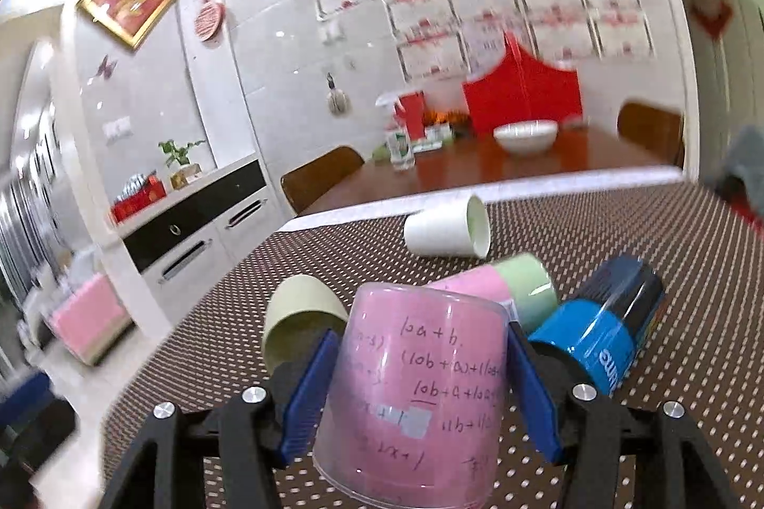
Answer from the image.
In the wrist camera image, which vertical direction is the pink translucent cup @ (412,416) from the white paper cup @ (457,228)? Reply with down or up. Answer in JSON.
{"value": "down"}

Depth relative to the camera, the pink translucent cup @ (412,416) vs the white paper cup @ (457,228): closer or farther? Answer in JSON.
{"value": "closer"}

Hey, can you tell me if the white paper cup @ (457,228) is wider than 3 centimeters? Answer in JSON.
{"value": true}

